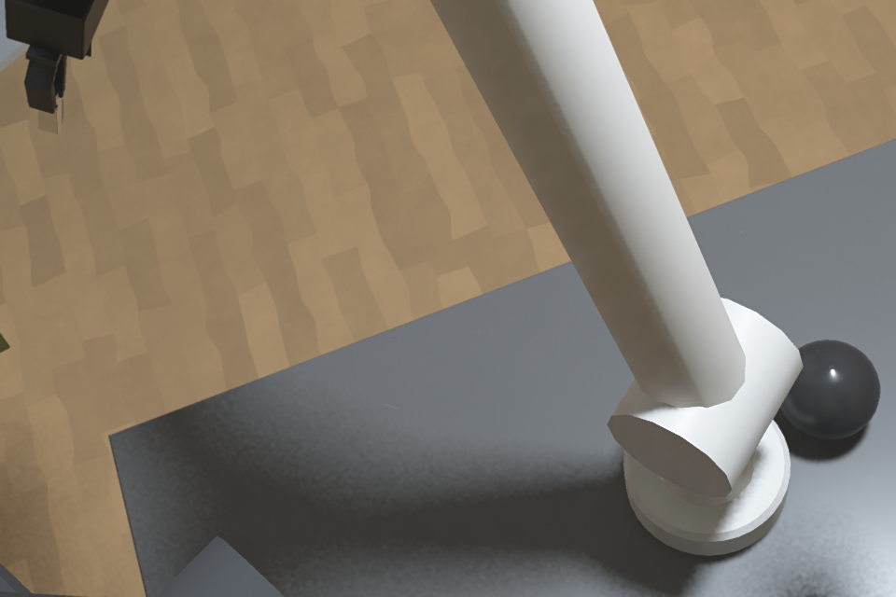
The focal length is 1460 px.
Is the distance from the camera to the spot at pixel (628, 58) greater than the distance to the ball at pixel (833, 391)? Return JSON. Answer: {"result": true}
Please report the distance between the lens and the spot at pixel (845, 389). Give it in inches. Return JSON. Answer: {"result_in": 37.0}
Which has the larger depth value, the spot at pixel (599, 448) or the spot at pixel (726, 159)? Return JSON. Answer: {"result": "spot at pixel (726, 159)"}
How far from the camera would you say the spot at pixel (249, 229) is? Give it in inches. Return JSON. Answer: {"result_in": 88.0}
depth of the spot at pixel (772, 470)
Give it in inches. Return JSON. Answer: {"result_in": 37.5}
